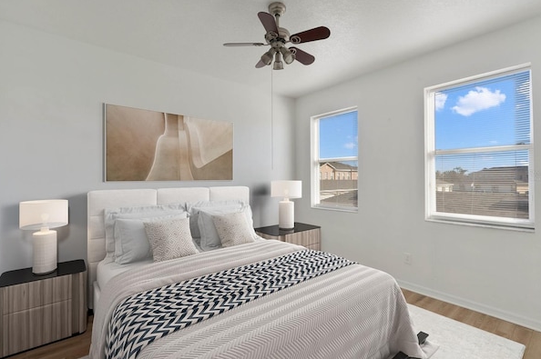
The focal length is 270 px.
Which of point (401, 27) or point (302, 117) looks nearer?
point (401, 27)

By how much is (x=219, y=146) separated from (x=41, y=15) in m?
2.12

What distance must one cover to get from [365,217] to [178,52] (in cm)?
313

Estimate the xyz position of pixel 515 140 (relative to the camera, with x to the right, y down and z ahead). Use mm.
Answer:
(2332, -375, 2529)

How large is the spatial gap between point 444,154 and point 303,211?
7.43 ft

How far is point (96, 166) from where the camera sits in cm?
279

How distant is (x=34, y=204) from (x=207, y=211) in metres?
1.48

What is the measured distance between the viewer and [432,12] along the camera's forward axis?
7.29 feet

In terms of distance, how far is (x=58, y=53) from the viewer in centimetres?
257

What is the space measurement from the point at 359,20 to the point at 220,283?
2.45 metres

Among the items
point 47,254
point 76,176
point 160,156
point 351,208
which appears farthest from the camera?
point 351,208

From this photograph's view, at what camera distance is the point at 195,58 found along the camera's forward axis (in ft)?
10.1

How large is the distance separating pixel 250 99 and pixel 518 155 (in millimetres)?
3228

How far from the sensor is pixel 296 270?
80.0 inches

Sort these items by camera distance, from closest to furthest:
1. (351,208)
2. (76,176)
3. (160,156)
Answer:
(76,176), (160,156), (351,208)

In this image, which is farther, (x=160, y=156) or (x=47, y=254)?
(x=160, y=156)

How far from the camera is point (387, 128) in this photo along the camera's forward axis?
3.43 m

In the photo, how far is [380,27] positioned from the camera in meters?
2.45

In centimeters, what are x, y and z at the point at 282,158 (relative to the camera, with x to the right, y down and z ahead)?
(21, -36, 451)

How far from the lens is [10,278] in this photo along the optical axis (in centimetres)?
216

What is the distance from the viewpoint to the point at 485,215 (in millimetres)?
2758

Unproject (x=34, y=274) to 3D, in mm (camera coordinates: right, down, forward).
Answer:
(-1981, 793, 2244)
